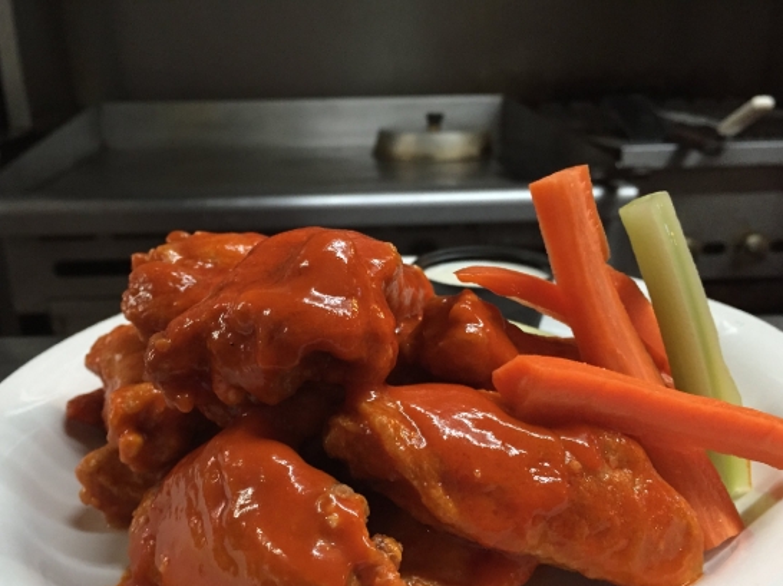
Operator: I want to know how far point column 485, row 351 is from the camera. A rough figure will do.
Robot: About 28 centimeters.
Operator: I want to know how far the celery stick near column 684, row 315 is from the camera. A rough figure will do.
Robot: About 31 centimeters.
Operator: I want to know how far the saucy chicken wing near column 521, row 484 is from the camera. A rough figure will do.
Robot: About 25 centimeters.
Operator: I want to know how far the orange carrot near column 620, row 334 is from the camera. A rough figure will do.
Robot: About 30 centimeters.
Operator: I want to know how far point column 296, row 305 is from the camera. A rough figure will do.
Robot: About 26 centimeters.
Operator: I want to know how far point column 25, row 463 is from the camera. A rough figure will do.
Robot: About 32 centimeters.
